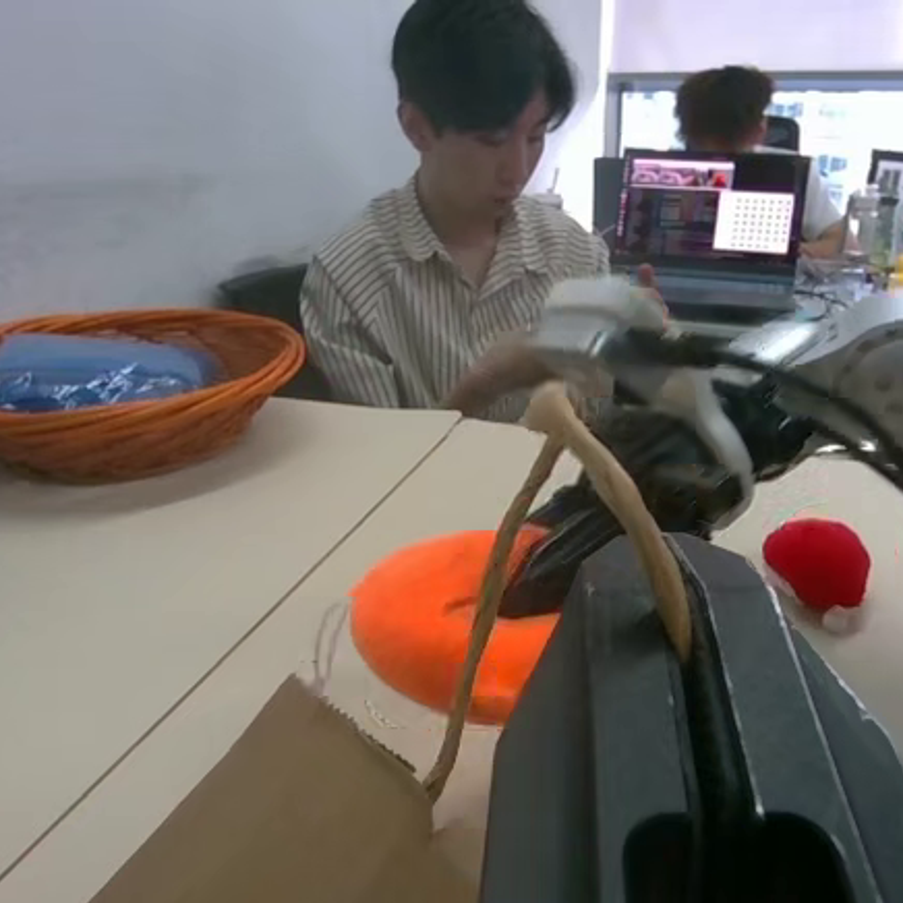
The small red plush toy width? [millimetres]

~63 mm

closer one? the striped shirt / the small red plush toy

The small red plush toy

